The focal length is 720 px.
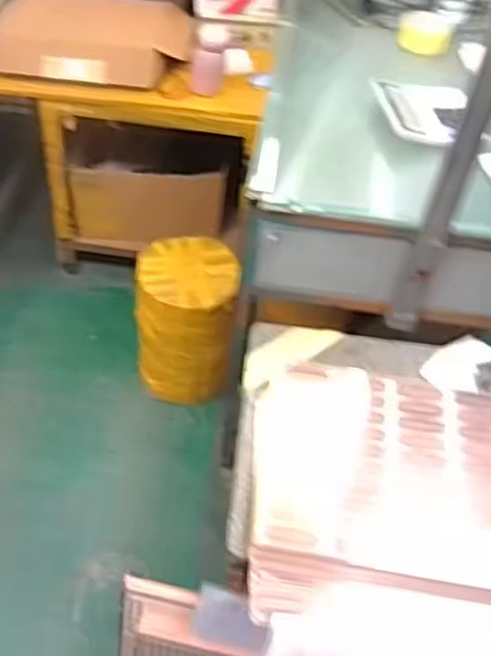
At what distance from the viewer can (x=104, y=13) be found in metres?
1.68

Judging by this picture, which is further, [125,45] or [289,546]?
[125,45]

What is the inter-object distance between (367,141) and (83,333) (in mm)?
826

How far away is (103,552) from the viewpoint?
142.4 centimetres

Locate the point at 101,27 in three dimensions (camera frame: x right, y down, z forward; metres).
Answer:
(-0.337, -0.691, 1.616)

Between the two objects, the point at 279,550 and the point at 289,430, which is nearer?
the point at 279,550

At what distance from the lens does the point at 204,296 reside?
1477 mm

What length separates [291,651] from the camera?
0.89 meters

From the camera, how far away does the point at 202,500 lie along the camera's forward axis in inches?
62.20

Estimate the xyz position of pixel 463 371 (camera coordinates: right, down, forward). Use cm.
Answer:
(33.5, 6.8, 115.6)

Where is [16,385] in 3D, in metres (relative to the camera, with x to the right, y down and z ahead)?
(-0.542, 0.135, 1.642)

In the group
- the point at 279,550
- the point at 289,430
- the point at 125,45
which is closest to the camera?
the point at 279,550

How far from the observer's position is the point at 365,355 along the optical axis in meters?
1.18

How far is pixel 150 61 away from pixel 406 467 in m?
1.03

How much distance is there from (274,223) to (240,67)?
687 mm

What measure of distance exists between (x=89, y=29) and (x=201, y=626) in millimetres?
1295

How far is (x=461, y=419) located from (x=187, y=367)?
0.67 metres

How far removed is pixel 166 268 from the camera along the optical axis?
1.50m

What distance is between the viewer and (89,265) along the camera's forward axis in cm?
189.0

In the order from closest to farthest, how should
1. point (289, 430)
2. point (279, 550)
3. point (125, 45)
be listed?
point (279, 550) → point (289, 430) → point (125, 45)

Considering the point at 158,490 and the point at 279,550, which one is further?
the point at 158,490

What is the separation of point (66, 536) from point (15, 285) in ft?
2.35

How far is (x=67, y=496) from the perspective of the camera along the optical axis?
144.9cm
